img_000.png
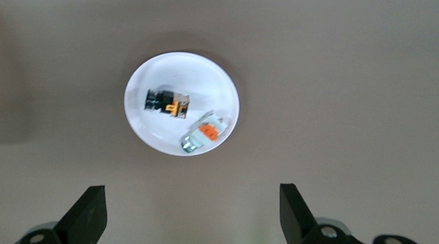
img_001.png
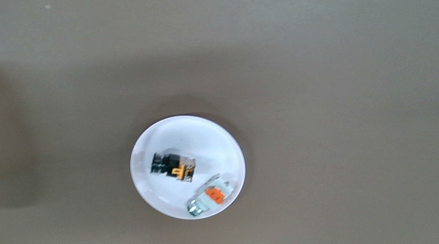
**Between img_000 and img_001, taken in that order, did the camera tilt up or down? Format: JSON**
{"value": "up"}

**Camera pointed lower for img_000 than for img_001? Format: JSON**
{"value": "yes"}

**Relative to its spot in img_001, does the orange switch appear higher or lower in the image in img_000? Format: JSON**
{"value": "higher"}

